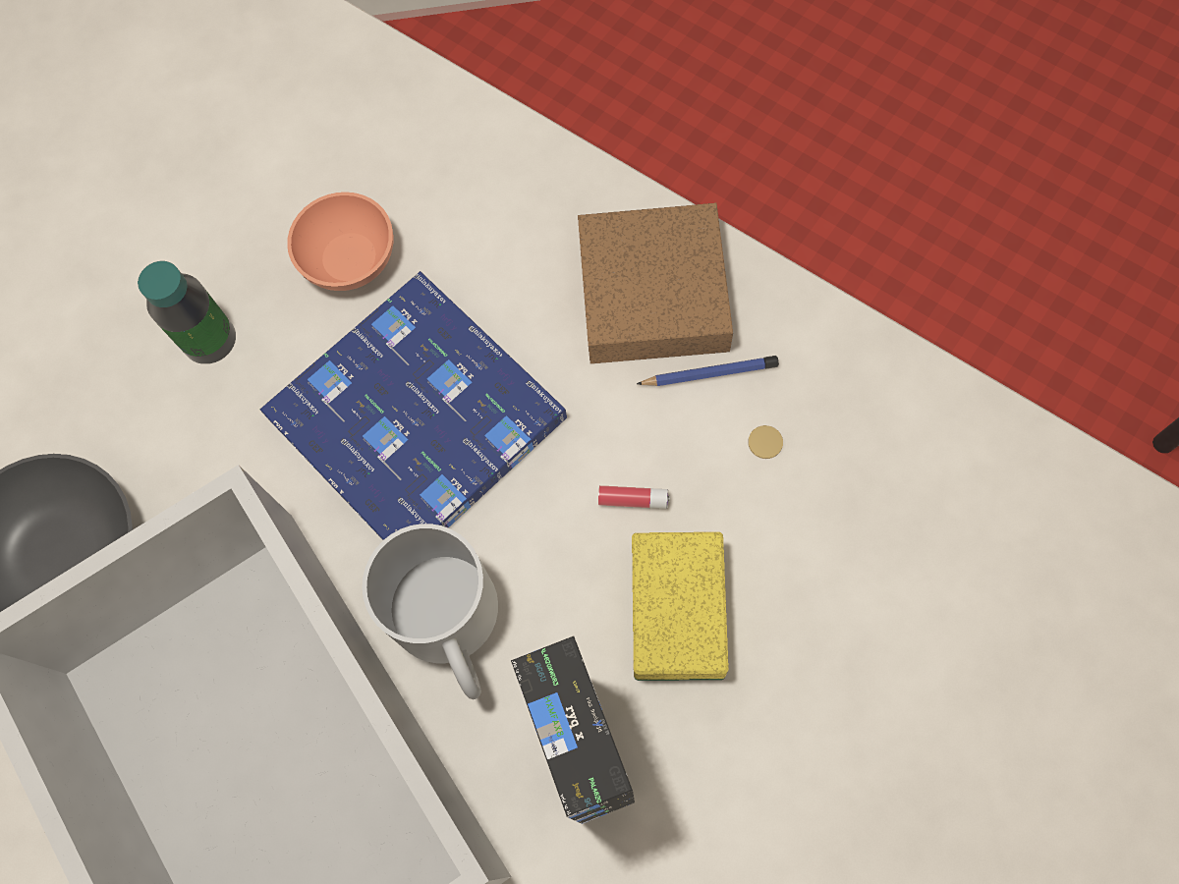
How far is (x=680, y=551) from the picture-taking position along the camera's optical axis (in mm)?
803

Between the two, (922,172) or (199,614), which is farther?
(922,172)

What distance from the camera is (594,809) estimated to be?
2.182ft

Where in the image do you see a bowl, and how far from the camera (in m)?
(54,520), 0.862 m

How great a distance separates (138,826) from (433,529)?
11.04 inches

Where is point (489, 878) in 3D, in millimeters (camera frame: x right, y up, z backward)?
(-57, -249, -667)

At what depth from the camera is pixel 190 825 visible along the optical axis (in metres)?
0.79

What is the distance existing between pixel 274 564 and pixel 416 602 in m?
0.11

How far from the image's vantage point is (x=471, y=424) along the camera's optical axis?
855mm

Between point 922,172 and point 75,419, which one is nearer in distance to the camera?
point 75,419

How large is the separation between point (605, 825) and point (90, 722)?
0.36 m

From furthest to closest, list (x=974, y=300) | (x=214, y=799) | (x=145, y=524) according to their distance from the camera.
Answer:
1. (x=974, y=300)
2. (x=214, y=799)
3. (x=145, y=524)

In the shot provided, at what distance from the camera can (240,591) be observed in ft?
2.75

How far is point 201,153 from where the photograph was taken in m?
0.97

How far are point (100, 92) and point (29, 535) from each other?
15.28 inches

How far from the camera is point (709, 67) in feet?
5.91

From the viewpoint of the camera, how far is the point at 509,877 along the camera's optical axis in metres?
0.77

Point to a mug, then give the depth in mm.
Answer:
(432, 597), 831 mm

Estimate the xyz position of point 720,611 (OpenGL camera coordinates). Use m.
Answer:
(0.088, -0.114, -0.788)
